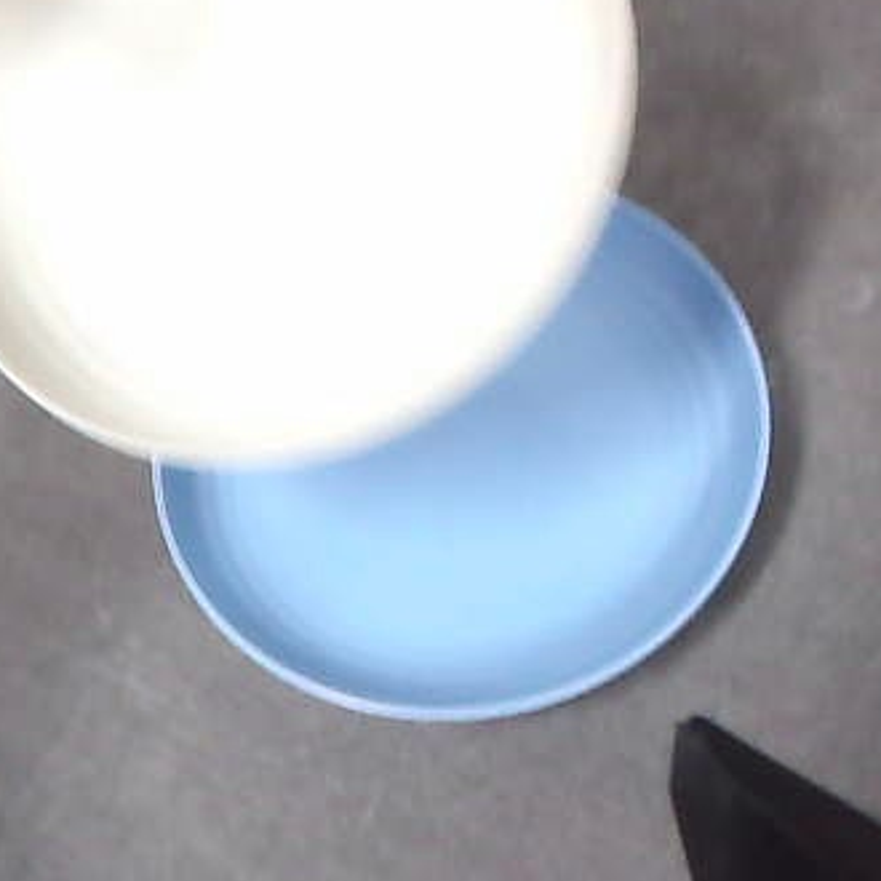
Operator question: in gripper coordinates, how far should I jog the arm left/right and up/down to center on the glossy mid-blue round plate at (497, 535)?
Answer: The alignment correction needed for the glossy mid-blue round plate at (497, 535) in the tool frame is 0.063 m right and 0.091 m down.
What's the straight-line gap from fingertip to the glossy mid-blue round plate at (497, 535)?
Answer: The gap between the jaw tips and the glossy mid-blue round plate at (497, 535) is about 0.279 m.
